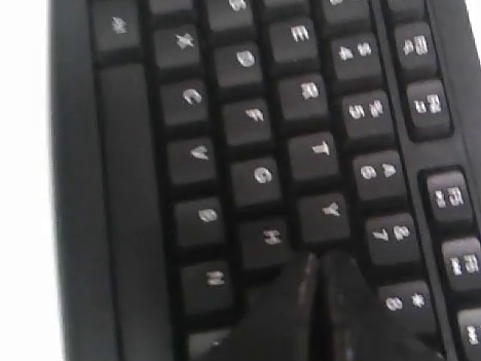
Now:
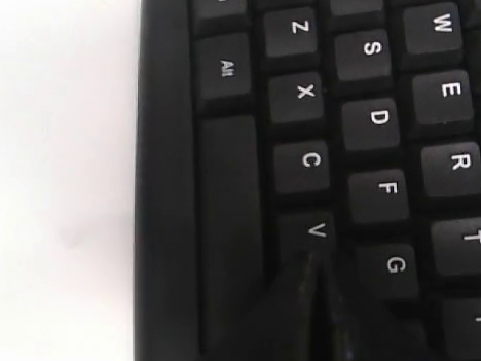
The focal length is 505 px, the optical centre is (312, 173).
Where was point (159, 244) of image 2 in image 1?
[64, 172]
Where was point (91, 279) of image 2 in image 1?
[9, 213]
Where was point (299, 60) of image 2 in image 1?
[179, 16]
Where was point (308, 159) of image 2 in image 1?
[188, 95]
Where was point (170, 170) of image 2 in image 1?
[72, 111]
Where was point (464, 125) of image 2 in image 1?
[311, 63]
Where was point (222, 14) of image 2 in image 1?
out of view
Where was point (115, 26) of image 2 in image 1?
out of view
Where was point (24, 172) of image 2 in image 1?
out of view
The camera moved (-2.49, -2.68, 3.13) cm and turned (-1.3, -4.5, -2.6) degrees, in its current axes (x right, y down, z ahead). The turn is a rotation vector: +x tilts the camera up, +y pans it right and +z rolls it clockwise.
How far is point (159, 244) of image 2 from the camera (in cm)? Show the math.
Same point in image 1: (64, 172)
Lens distortion: small
With the camera's turn undone = (64, 172) rotated by (1.3, 4.5, 2.6) degrees = (112, 151)
Parallax in y = 151 - 244 = -93 px
Pixels from centre = 151 - 173 = -22 px
Depth = (focal length · move down - pixels from centre · move ahead) / parallax = (505 · (-2.68) - (-22) · 3.13) / (-93) = (-1353.4 - (-68.86)) / (-93) = -1284.54 / (-93) = 13.8 cm
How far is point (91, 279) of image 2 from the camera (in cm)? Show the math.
Same point in image 1: (9, 213)
Lens distortion: small
With the camera's turn undone = (9, 213) rotated by (1.3, 4.5, 2.6) degrees = (60, 188)
Parallax in y = 188 - 279 = -91 px
Pixels from centre = 188 - 173 = 15 px
Depth = (focal length · move down - pixels from centre · move ahead) / parallax = (505 · (-2.68) - 15 · 3.13) / (-91) = (-1353.4 - 46.95) / (-91) = -1400.35 / (-91) = 15.4 cm
